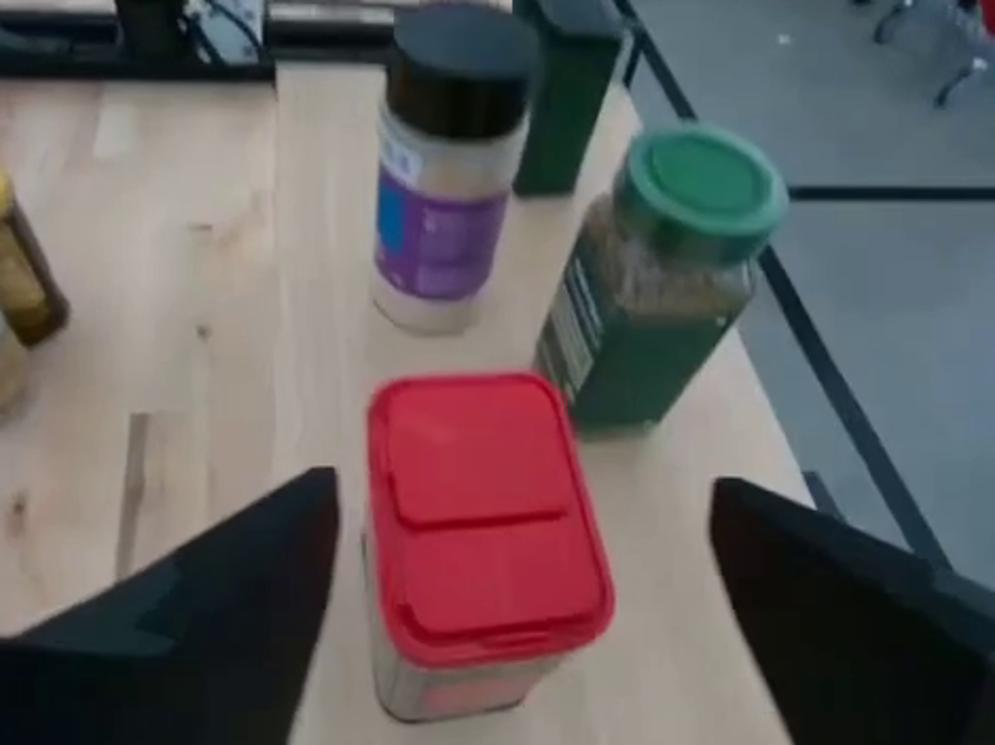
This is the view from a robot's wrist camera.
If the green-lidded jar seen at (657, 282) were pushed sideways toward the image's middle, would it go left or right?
Left.

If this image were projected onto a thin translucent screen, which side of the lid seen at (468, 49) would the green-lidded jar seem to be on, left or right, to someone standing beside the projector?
Right.

